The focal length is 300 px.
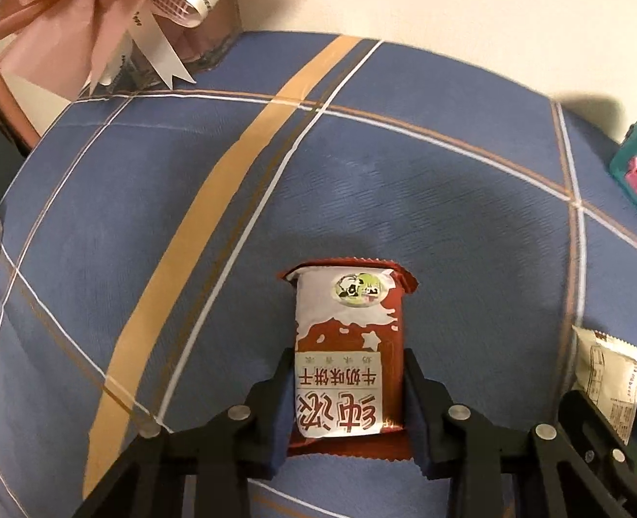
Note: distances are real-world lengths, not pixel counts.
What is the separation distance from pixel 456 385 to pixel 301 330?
0.266ft

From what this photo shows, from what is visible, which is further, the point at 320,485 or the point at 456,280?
the point at 456,280

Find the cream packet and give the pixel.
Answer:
(608,374)

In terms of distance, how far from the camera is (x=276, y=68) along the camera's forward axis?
9.45 inches

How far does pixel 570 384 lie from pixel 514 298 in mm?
64

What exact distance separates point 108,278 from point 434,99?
0.274 metres

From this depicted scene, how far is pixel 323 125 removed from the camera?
0.643 ft

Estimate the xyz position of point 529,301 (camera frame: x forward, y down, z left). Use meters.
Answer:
(0.134, 0.022, -0.116)

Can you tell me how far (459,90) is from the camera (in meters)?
0.212

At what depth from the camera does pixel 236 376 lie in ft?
0.438

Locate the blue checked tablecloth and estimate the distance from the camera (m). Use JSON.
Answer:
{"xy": [151, 213], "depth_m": 0.179}

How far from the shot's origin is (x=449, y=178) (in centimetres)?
16.9

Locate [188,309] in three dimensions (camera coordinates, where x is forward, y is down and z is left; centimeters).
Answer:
(15.0, 2.6, 7.1)

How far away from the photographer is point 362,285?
107 mm

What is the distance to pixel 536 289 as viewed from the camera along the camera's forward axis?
136 mm

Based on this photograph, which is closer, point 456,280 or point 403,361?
point 403,361

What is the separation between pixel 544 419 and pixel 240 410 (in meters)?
0.150

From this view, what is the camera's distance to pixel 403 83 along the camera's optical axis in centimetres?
21.6

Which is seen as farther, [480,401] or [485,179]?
[485,179]
